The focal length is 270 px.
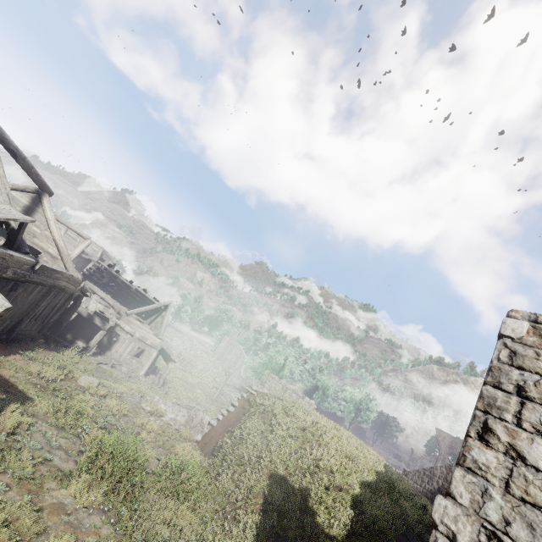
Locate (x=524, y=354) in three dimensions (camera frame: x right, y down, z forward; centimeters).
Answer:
(309, 102, 330)

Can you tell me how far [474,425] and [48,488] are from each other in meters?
7.65

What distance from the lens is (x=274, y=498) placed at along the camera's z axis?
303 inches

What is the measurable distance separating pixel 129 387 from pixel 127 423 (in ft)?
20.0

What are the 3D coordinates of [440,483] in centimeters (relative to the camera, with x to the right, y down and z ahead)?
(1499, 1880, 2392)

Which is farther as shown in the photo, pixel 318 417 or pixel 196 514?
pixel 318 417

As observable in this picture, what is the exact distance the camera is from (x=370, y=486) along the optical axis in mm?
8102

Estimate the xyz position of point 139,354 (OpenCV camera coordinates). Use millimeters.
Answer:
(-12042, 7628, 24781)

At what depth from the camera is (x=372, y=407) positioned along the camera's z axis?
2131 inches

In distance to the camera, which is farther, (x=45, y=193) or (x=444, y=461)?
(x=444, y=461)

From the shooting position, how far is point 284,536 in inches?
266

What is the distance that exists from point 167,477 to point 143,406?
5.08m

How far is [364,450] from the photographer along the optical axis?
1008 centimetres

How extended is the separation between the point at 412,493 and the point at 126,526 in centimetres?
983

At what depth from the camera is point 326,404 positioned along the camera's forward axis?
52094 millimetres

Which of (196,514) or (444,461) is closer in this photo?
(196,514)

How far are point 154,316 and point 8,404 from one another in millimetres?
22313

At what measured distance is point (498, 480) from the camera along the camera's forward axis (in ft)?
9.12

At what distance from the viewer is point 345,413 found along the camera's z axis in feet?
170

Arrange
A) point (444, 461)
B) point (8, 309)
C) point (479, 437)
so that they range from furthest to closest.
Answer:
point (444, 461) → point (8, 309) → point (479, 437)

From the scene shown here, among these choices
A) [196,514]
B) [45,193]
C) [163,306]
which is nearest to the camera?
[196,514]

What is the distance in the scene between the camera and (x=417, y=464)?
51656mm

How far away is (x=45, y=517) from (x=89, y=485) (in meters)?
1.22
